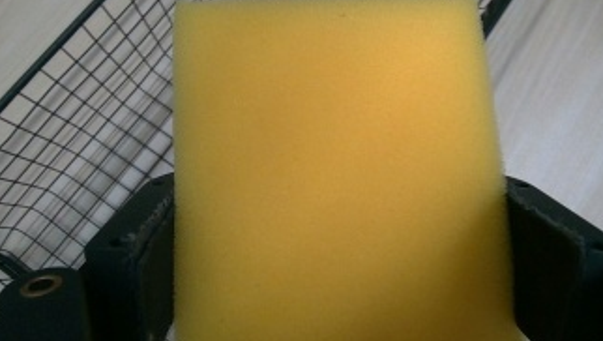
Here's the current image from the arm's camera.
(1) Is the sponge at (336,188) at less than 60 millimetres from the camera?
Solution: no
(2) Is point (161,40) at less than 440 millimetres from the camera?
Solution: yes
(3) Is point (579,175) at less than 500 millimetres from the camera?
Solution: yes
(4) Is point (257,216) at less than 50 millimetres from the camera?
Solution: no
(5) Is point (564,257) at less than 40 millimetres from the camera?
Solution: no
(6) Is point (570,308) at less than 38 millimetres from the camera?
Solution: no
